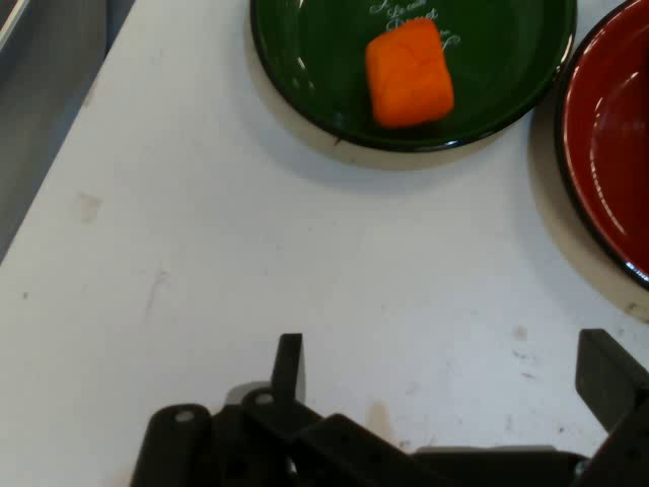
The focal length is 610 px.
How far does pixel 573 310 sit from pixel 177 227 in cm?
26.9

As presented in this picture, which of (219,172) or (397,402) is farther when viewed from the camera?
(219,172)

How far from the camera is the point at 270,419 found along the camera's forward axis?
121 millimetres

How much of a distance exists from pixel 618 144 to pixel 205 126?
0.287m

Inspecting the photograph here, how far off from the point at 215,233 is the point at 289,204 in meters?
0.055

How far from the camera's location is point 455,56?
44.8 centimetres

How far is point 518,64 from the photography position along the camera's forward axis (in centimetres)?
43.3

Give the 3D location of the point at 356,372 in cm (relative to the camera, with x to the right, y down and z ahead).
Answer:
(2.0, 8.3, 39.3)

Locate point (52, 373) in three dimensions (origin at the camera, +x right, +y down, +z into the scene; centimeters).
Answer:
(-17.8, 8.5, 40.3)

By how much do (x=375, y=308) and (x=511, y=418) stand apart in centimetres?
10.6

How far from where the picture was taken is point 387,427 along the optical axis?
0.383 metres

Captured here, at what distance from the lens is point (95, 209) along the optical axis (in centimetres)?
43.3

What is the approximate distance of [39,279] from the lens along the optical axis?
1.382ft

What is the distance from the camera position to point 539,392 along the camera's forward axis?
1.260 feet

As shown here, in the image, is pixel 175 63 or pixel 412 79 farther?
pixel 175 63

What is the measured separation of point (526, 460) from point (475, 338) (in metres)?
0.295

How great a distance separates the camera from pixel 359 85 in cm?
44.4

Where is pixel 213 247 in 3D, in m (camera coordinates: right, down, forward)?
(-0.077, 0.003, 0.421)

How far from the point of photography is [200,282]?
41.5cm

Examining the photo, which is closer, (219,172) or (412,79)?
(412,79)

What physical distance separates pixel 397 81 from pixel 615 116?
15.9 centimetres
